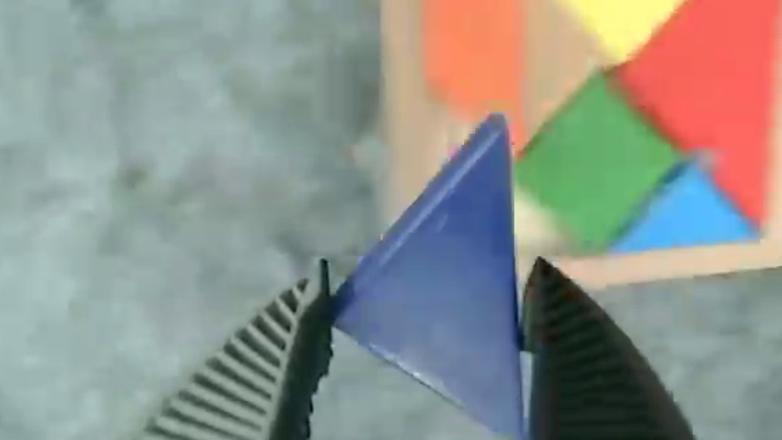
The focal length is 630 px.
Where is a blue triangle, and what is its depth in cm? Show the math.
Location: (689, 215)
Edges: (677, 171), (684, 245)
Size in pixels = sqrt((684 - 677)^2 + (245 - 171)^2) = 74 px
Actual size: about 2.2 cm
Depth = focal length * actual size / size in pixels = 630 * 2.2 / 74 = 18.7 cm
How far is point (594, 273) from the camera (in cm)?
18.5
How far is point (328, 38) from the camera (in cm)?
16.8
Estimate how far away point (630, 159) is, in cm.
17.5
